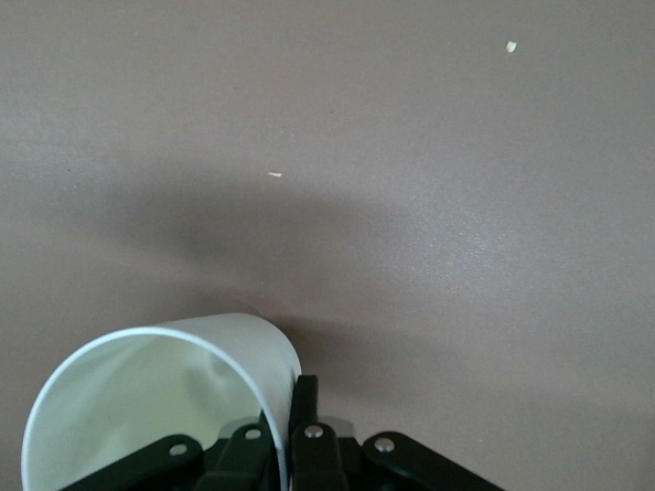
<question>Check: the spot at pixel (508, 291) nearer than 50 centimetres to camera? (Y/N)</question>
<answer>Y</answer>
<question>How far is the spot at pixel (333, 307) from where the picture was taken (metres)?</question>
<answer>~0.207 metres</answer>
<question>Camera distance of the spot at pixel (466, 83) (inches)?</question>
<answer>~7.9 inches</answer>
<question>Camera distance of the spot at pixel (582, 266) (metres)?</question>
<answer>~0.203 metres</answer>
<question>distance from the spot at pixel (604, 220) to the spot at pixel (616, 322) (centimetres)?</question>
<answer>~4.9 centimetres</answer>
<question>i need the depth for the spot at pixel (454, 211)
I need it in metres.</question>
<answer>~0.204 metres</answer>
